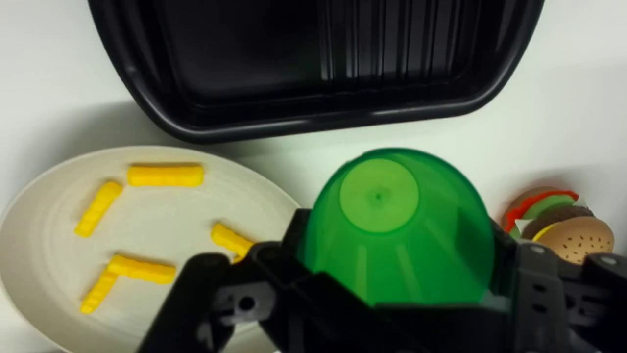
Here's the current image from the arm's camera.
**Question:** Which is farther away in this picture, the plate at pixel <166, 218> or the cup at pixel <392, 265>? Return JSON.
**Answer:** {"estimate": "plate"}

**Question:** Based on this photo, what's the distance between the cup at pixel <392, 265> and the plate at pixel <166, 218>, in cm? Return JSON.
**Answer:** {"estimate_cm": 20.4}

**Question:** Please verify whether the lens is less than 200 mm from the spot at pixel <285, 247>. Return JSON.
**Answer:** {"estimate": true}

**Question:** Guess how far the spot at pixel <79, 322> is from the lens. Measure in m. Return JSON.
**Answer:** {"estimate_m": 0.326}

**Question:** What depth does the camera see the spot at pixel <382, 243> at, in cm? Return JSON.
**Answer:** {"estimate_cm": 16.4}

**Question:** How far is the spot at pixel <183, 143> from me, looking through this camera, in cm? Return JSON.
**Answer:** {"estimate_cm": 26.3}

